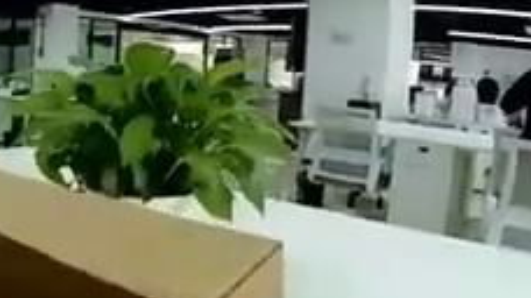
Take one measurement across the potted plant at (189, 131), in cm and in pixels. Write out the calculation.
Real size ≈ 36.6 cm
Opposite edges: (28, 98), (290, 152)
Size in pixels = √((290 − 28)² + (152 − 98)²) = 268 px
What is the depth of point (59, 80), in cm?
60.8
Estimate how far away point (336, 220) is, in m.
1.025
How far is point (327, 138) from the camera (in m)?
3.409
